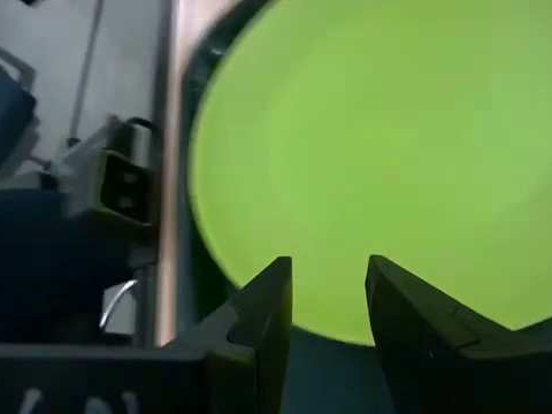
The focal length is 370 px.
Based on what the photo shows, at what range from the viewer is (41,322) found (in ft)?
1.973

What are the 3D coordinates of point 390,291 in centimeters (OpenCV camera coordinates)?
(2.7, 2.0, 8.7)

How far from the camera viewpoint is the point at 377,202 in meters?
0.190

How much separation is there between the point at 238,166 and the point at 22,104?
4.578 ft

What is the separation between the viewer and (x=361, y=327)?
16.2 cm

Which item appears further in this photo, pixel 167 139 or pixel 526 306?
pixel 167 139

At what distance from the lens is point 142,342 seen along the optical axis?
237 mm

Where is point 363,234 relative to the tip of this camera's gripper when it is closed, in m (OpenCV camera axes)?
(0.029, -0.006, 0.078)

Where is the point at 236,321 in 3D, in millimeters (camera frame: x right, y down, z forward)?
(-7, 20, 67)

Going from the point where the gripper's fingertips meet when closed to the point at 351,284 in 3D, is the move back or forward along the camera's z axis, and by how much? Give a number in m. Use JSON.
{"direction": "forward", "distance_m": 0.071}

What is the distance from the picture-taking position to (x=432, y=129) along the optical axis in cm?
18.9

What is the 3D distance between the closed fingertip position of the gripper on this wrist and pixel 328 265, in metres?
0.083

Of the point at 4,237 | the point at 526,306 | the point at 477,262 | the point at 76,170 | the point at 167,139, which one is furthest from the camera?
the point at 4,237

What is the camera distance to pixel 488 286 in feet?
0.473

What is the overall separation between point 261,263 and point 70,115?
222.5 cm

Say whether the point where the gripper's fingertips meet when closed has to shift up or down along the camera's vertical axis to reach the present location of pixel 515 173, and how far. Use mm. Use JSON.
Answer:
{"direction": "up", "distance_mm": 35}

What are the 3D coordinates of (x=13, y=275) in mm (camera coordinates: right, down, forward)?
(-391, 102, 568)

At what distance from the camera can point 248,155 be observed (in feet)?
0.804

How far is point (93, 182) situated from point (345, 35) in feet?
0.622

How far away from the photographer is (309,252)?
198 mm

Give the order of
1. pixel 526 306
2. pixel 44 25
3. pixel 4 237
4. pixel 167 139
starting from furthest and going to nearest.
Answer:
pixel 44 25 → pixel 4 237 → pixel 167 139 → pixel 526 306

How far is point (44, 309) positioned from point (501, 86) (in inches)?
26.25

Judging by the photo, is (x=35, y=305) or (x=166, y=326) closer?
(x=166, y=326)

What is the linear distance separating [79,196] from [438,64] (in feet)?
0.760

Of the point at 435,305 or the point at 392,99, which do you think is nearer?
the point at 435,305

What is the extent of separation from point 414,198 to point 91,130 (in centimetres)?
203.3

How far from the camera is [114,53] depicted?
2112mm
